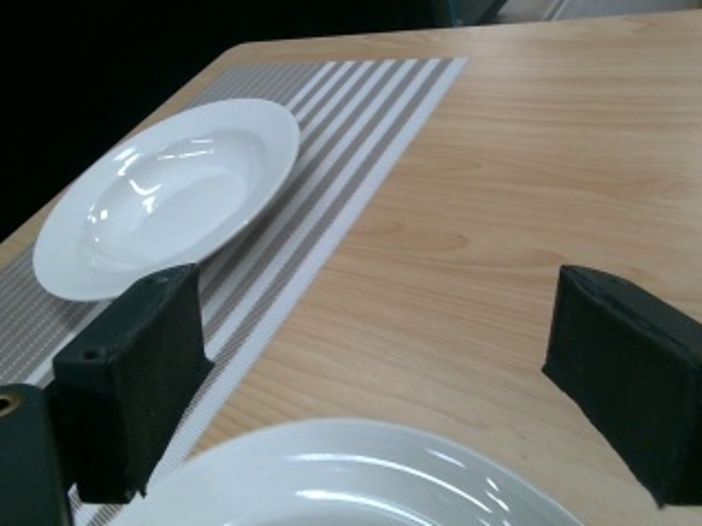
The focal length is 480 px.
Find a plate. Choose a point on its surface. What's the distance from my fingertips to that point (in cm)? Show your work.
Where the fingertips would meet: pixel (374, 290), depth ≈ 11.2 cm
Plate: pixel (178, 189), depth ≈ 39.3 cm
Ahead = object depth - fingertip depth = 39.3 - 11.2 = 28.1 cm
Right of the fingertips ≈ -13.9 cm
Down from the fingertips ≈ -6.7 cm
Straight-line distance = √(ahead² + right² + down²) = √(28.1² + (-13.9)² + (-6.7)²) = 32.1 cm
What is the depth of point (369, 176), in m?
0.328
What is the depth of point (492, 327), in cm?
22.1
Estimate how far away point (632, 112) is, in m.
0.285
